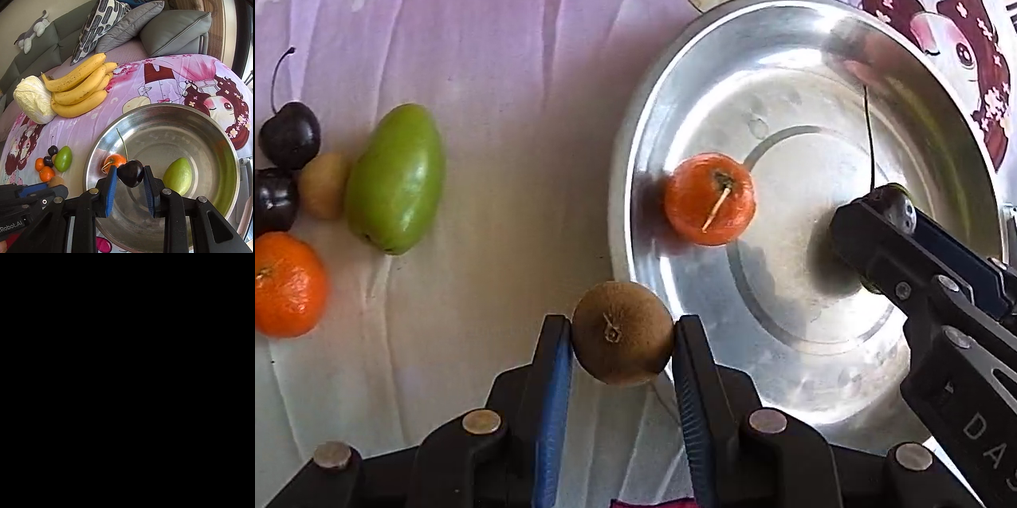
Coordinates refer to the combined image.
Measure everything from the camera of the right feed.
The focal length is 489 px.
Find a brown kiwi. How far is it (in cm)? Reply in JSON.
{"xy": [622, 332], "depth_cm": 11.2}
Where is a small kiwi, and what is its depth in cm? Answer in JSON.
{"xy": [325, 186], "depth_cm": 16.5}
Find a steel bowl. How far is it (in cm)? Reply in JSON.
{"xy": [699, 72], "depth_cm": 20.9}
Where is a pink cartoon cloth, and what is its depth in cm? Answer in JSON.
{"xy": [476, 1], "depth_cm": 21.0}
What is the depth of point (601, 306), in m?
0.114
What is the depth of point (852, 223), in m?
0.146
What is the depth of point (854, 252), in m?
0.144
